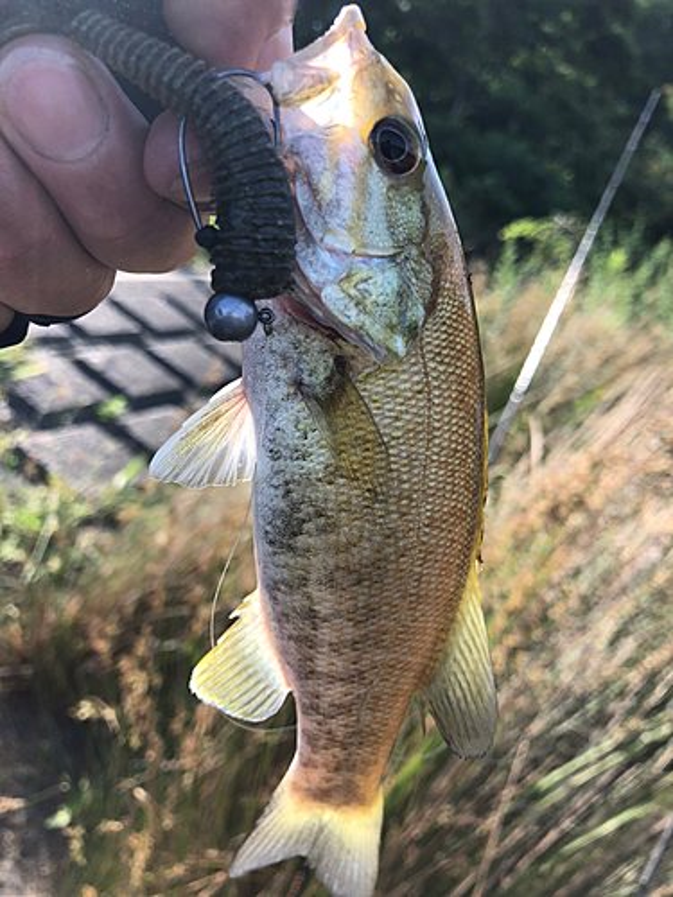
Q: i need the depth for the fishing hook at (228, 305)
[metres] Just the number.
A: 0.124
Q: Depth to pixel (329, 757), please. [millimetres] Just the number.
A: 174
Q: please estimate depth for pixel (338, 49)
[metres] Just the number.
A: 0.141
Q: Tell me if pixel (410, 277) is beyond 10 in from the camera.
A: No
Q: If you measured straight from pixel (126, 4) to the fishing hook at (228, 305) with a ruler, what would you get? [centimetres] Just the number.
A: 5.1
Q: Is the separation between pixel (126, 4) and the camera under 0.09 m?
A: No
